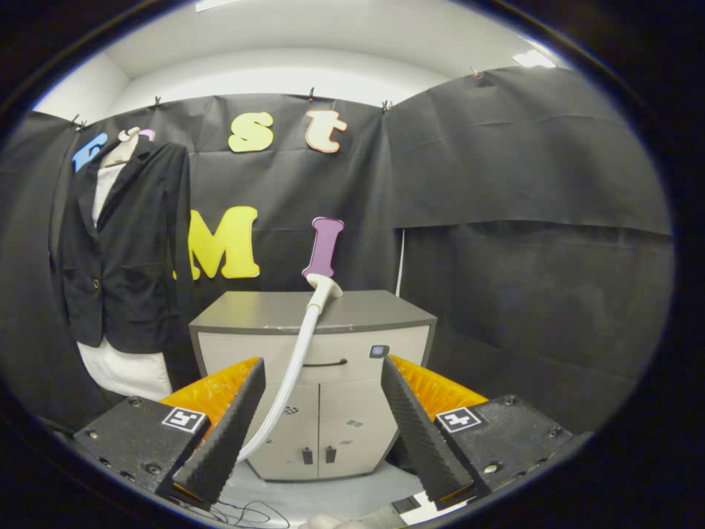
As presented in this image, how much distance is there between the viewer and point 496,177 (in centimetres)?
54.8

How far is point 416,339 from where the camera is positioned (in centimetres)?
49.5

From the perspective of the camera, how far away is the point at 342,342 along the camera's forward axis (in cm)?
45.6

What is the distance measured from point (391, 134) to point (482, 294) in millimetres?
853

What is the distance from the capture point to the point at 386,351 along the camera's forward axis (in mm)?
484

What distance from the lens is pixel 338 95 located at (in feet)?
2.744

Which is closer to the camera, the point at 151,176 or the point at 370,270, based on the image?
the point at 151,176

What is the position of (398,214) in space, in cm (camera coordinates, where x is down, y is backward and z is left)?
(-23.7, -96.1, -19.5)

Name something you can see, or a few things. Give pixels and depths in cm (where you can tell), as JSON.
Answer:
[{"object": "long white flexible hose", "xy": [300, 353], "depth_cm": 35.4}, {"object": "pale floor", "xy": [321, 496]}, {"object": "white shirt", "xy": [129, 369]}]

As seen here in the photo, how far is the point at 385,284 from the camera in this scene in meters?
1.043

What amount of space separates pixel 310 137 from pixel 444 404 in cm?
106.9

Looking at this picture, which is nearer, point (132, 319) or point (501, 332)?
point (132, 319)

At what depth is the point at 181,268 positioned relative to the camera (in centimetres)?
45.7

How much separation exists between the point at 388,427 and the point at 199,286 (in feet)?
2.982

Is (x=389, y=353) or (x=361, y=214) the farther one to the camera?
(x=361, y=214)

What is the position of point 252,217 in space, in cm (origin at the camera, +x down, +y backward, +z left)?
(-21.4, -84.4, 38.5)

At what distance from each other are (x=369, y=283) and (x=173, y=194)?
847 mm

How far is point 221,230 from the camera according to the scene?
31.67 inches
